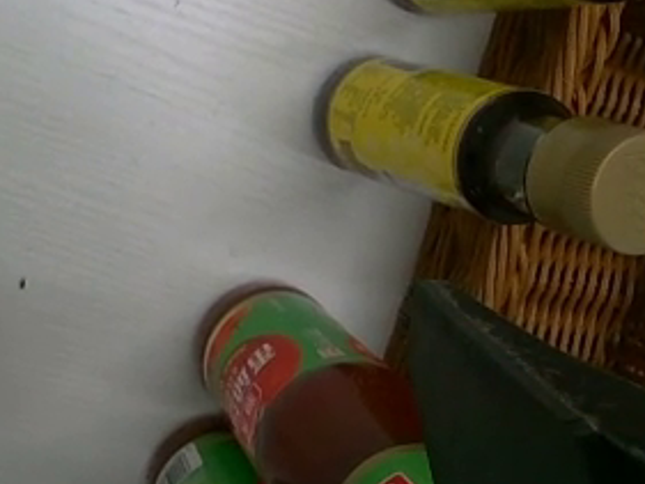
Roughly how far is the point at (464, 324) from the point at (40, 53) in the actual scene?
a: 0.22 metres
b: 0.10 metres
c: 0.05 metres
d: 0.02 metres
a
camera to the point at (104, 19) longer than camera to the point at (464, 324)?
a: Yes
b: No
a
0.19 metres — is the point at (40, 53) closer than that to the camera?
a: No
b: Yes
a
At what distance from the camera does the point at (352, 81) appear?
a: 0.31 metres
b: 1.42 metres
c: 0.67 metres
a
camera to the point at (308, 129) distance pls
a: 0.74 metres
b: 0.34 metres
b
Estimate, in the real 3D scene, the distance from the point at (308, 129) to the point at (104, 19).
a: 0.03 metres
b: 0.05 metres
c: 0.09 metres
c
